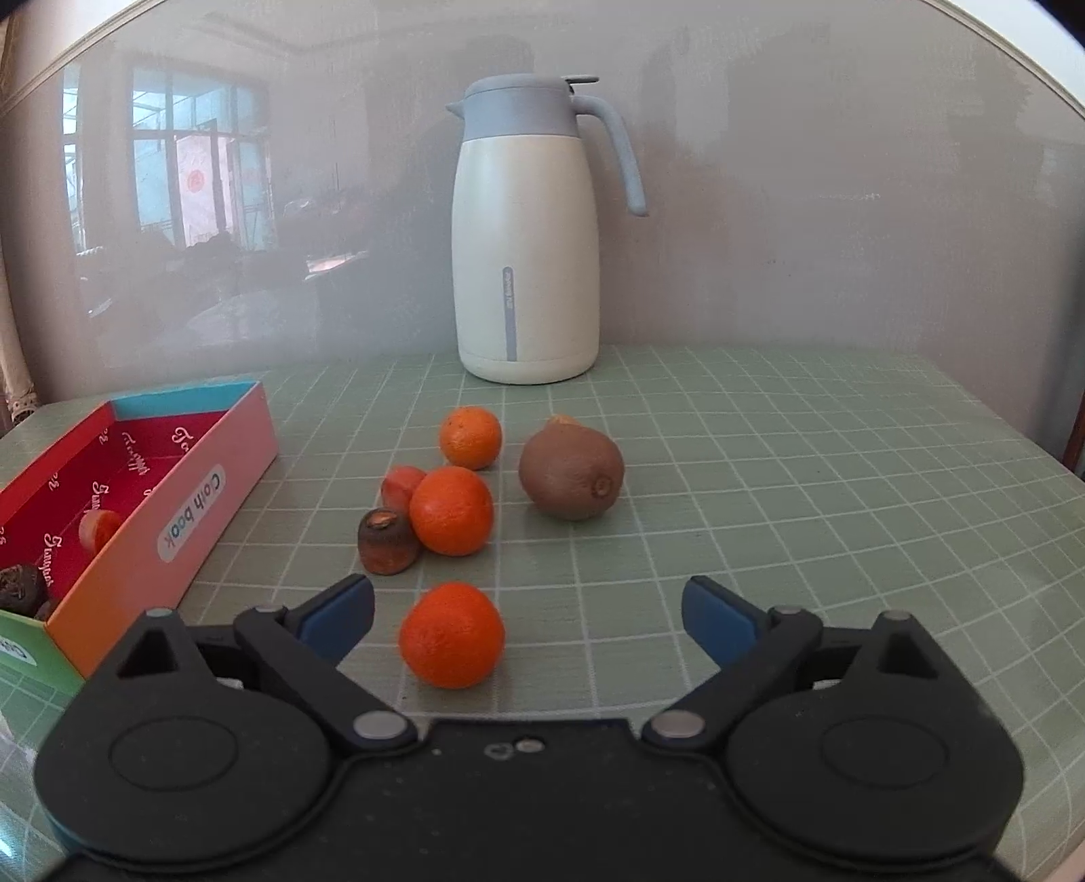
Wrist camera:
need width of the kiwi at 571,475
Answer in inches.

2.2 in, roughly.

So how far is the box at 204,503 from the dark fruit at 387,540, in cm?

I get 11.4 cm.

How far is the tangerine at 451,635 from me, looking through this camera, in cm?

15.8 cm or so.

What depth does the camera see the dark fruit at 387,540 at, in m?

0.219 m, roughly.

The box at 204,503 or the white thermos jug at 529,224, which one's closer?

The box is closer to the camera.

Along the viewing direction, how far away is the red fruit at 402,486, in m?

Roughly 0.244 m from the viewpoint.

